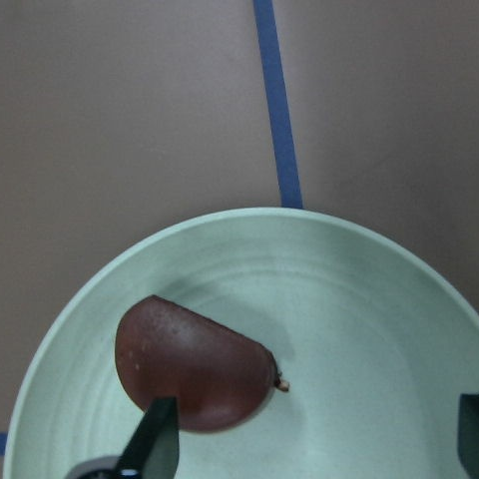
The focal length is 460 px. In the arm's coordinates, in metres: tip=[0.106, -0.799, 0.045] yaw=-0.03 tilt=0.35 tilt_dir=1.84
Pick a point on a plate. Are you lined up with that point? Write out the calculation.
Plate: pixel (377, 344)
Where the gripper would land: (317, 396)
Offset right in the image ≈ 0.026 m
Offset up in the image ≈ 0.021 m
Image right, in the arm's axes = (cos(yaw), sin(yaw)) = (cos(-0.03), sin(-0.03)) = (1.000, -0.030)
Image up, in the arm's axes = (-sin(yaw), cos(yaw)) = (0.030, 1.000)
Move = offset right × image right + offset up × image up = 0.026 × (1.000, -0.030) + 0.021 × (0.030, 1.000) = (0.027, 0.020) m
New position = tip + move = (0.106, -0.799) + (0.027, 0.020) = (0.133, -0.779) m
Length of the move = √(0.027² + 0.020²) = 0.034 m
Lined up (within 0.02 m)? 0.034 ≥ 0.02, so no
